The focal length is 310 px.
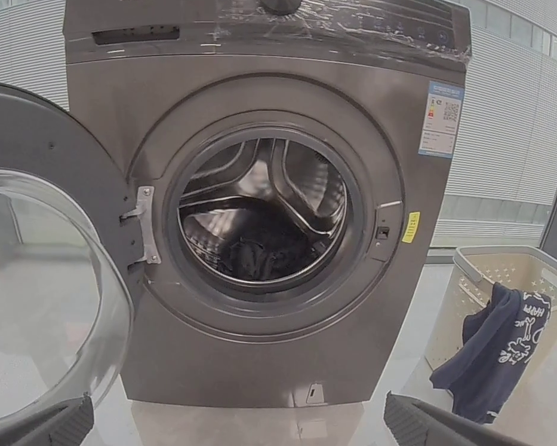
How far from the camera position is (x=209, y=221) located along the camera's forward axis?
0.753 m

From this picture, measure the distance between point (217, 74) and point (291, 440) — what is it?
0.717 meters

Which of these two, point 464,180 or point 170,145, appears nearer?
point 170,145

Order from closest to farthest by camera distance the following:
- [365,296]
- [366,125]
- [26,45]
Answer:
[366,125], [365,296], [26,45]

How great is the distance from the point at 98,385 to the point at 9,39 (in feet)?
4.570

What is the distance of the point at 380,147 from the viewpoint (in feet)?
1.502

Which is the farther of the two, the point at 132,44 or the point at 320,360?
the point at 320,360

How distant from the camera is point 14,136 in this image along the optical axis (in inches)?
8.95

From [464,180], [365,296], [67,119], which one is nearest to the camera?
[67,119]

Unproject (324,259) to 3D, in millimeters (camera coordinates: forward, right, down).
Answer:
(595, 88, 69)

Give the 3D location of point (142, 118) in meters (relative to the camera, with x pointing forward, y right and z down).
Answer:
(0.393, -0.183, -0.147)

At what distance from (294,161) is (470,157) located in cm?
112.1

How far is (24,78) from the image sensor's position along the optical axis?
93.0 centimetres

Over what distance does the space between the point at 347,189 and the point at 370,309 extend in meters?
0.239

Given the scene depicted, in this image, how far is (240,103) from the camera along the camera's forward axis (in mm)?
413

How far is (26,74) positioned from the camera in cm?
92.8

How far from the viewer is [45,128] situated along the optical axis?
25.7 centimetres

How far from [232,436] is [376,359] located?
0.358 m

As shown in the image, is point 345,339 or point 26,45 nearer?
point 345,339

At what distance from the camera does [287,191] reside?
0.763 metres

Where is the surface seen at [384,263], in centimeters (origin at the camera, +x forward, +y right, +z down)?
(53.7, 18.8, 6.9)

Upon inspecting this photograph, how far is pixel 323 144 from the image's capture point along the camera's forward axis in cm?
44.4

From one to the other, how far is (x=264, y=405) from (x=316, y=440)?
0.143 m
